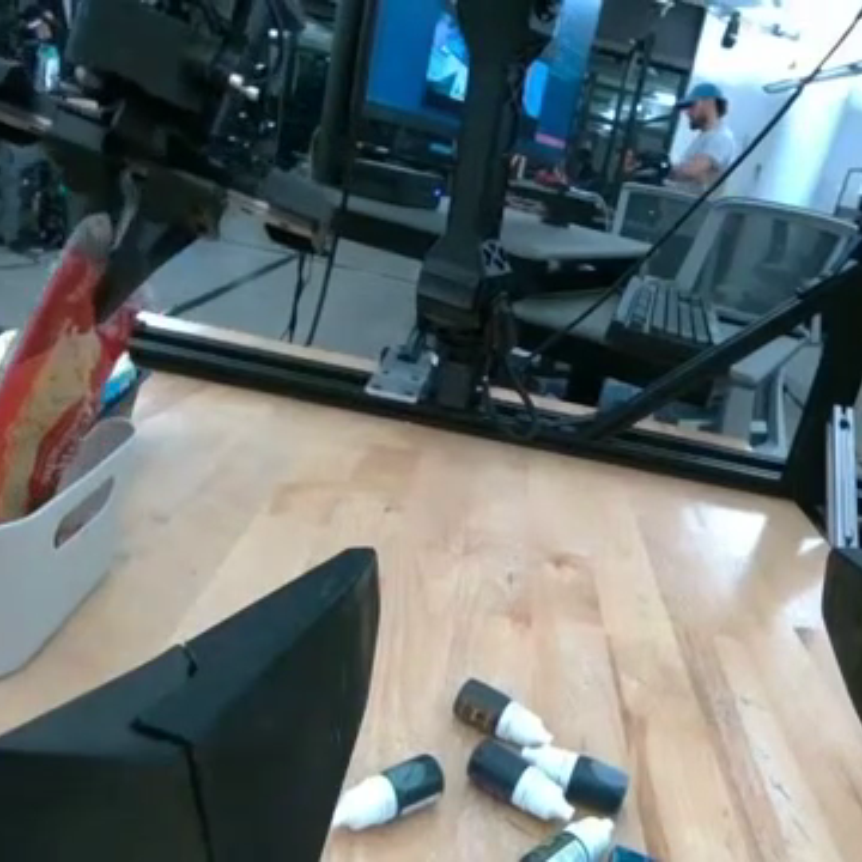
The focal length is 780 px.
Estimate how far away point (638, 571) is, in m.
0.574
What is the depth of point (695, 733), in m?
0.411
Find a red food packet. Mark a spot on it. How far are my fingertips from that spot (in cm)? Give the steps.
Where the fingertips would meet: at (600, 574), depth ≈ 11.0 cm
Red food packet: at (34, 417), depth ≈ 34.0 cm
Ahead = object depth - fingertip depth = 34.0 - 11.0 = 23.0 cm
Right of the fingertips ≈ -22.9 cm
Down from the fingertips ≈ -2.8 cm
Straight-line distance = √(ahead² + right² + down²) = √(23.0² + (-22.9)² + (-2.8)²) = 32.6 cm
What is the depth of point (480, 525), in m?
0.585
